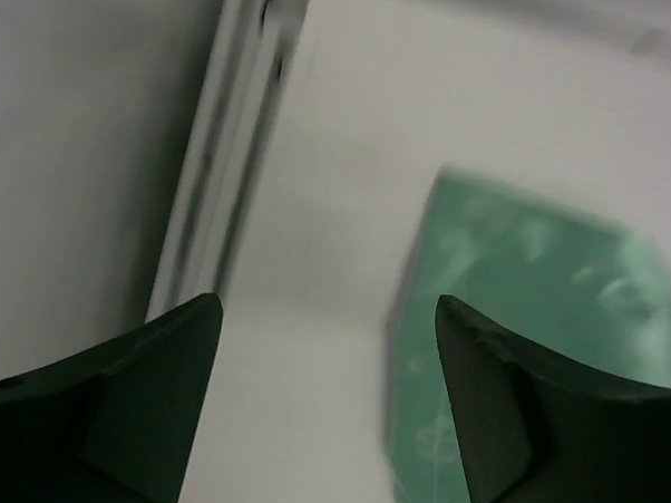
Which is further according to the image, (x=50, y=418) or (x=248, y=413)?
(x=248, y=413)

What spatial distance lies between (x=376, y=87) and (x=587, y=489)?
0.717 ft

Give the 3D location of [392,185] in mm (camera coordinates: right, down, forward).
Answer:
(32, -37, 243)

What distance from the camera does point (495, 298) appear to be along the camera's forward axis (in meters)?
0.237

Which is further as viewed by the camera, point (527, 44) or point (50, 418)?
point (527, 44)

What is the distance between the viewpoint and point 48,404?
2.59 inches

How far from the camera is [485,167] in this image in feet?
0.773

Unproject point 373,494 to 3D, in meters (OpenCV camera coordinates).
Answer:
(0.023, 0.145, 0.256)

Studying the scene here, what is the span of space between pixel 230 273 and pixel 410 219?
111 millimetres

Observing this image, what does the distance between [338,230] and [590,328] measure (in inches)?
5.80

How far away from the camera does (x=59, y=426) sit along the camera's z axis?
0.224 ft

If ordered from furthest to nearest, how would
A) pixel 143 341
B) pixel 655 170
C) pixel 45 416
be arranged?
pixel 655 170 > pixel 143 341 > pixel 45 416

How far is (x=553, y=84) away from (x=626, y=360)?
155mm

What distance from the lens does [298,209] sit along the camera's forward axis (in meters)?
0.251

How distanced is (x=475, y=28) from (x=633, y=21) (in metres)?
0.082

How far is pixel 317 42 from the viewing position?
0.243 metres

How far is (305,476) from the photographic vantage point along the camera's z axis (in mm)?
261

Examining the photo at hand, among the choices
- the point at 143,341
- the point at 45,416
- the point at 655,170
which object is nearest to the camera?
the point at 45,416

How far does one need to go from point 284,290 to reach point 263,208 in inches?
1.95

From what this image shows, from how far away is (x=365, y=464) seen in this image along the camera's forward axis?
0.255 metres

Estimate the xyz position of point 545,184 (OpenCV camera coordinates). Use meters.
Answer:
(0.113, -0.036, 0.231)

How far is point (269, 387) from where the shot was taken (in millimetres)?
260
